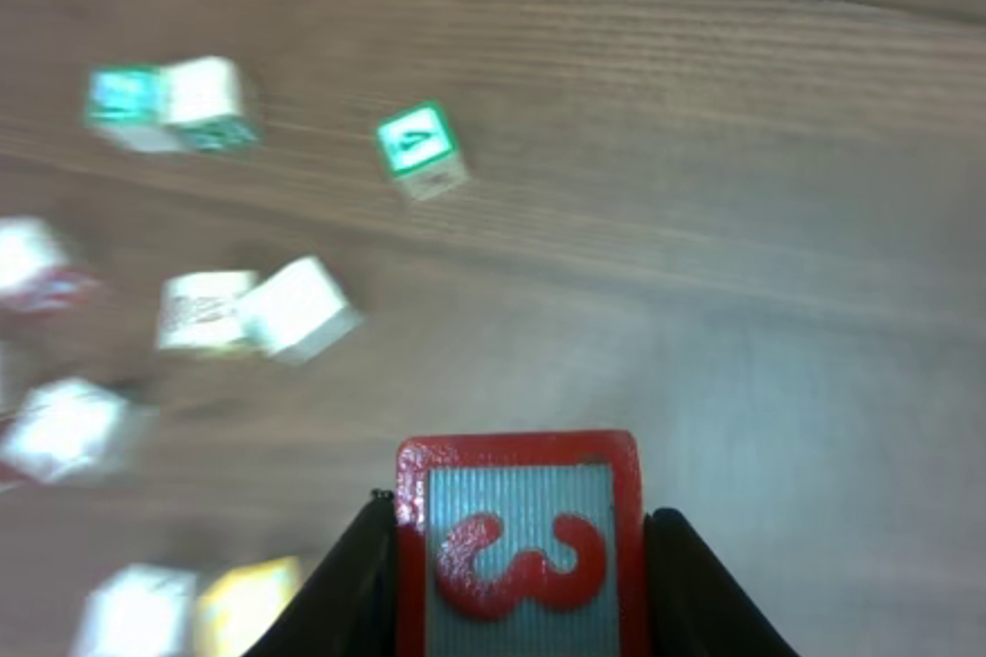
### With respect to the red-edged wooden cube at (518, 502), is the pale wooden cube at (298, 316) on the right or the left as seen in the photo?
left

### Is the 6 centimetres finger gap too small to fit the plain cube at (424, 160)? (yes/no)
No.

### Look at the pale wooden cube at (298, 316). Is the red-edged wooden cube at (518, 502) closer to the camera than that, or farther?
closer

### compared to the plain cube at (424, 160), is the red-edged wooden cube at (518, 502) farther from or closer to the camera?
closer

